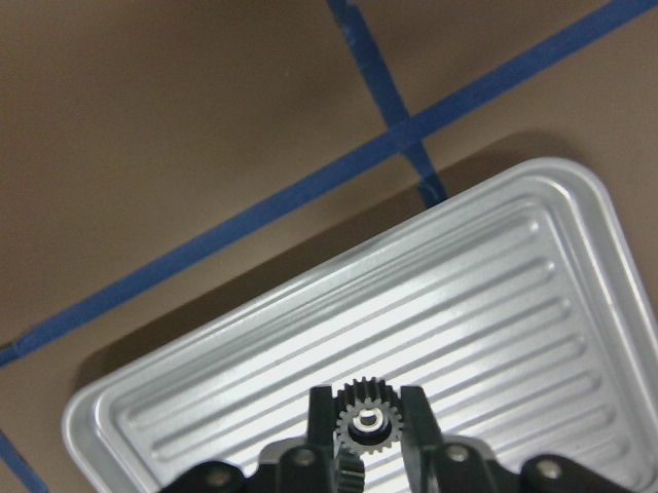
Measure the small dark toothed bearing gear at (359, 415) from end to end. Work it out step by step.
True size ≈ 1.8 cm
Opposite edges: (337, 418), (399, 411)
Apparent size = √((399 − 337)² + (418 − 411)²) = 62 px
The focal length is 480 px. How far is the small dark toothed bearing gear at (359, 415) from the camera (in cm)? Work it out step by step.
Distance from the camera = focal length × true size ÷ apparent size = 480 × 1.8 ÷ 62 = 13.9 cm
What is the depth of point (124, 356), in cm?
21.7
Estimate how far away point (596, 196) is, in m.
0.19
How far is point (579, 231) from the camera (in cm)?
19.7
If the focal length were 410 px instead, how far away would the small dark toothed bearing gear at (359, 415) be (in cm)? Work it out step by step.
Distance from the camera = focal length × true size ÷ apparent size = 410 × 1.8 ÷ 62 = 11.9 cm
